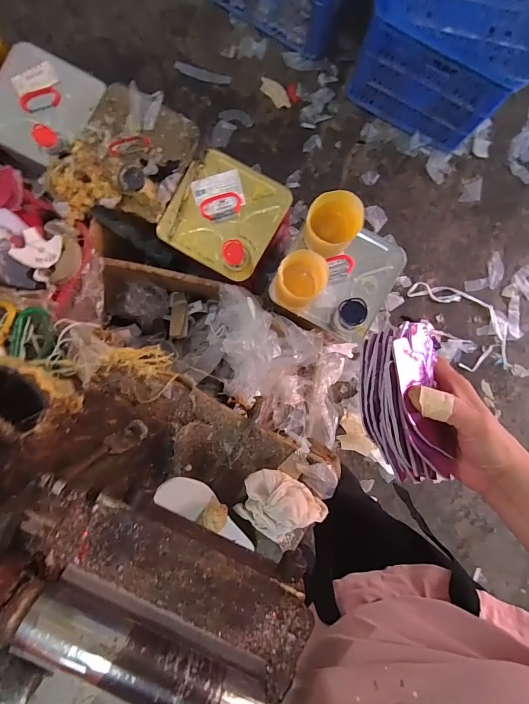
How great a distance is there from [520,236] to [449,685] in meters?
1.29

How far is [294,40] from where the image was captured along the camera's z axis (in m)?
1.12

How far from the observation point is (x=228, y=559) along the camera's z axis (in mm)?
268

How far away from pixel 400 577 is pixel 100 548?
0.33 meters

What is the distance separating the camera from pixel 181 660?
0.772 ft

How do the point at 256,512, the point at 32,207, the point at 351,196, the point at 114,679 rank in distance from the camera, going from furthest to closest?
the point at 32,207, the point at 351,196, the point at 256,512, the point at 114,679

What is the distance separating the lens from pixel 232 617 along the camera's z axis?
0.27 metres

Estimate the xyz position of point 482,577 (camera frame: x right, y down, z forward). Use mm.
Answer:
(713, 741, 1196)

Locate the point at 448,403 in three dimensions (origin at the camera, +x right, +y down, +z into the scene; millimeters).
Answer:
(137, 38, 271)

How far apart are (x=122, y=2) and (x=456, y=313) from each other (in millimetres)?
1472

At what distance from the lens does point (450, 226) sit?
1.12m

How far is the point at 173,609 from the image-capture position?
266mm

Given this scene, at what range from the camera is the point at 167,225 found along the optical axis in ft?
2.69

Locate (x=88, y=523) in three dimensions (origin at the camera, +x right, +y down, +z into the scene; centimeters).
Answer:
(-12.8, 12.5, 26.5)

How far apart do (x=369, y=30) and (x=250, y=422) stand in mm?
1057

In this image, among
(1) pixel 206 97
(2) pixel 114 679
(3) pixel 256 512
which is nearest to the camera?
(2) pixel 114 679

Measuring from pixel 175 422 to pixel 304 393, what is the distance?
0.41m

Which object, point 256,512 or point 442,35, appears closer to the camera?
point 256,512

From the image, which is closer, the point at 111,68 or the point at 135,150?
the point at 135,150

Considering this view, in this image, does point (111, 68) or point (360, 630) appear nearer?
point (360, 630)

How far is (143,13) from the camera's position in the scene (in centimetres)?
118.1

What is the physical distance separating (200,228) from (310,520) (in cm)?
65.0

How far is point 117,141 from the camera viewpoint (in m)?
0.81
